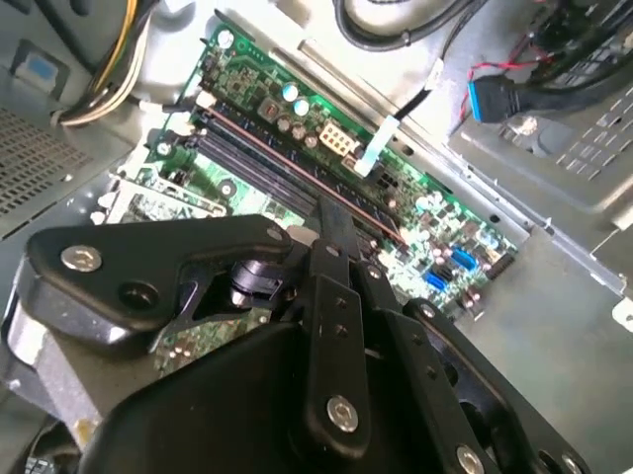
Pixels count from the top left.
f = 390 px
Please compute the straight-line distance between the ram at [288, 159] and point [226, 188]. The distance from the ram at [288, 159] to point [226, 188] is 56 mm.
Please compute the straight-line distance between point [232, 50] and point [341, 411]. The distance from point [232, 50] to point [341, 411] is 203 mm.
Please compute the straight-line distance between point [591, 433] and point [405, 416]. The distance from point [591, 433] to point [405, 416] is 173 mm.
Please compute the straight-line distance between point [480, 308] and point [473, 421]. The distance from point [480, 308] to point [473, 421] is 206 mm.
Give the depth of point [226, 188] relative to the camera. The distance between the camera and point [226, 188] comes out to 246 mm.
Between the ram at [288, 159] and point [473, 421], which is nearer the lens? Comparing point [473, 421] and the ram at [288, 159], the smaller distance from the camera belongs to point [473, 421].
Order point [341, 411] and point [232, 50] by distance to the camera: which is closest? In the depth comparison of point [341, 411] and point [232, 50], the closer one is point [341, 411].
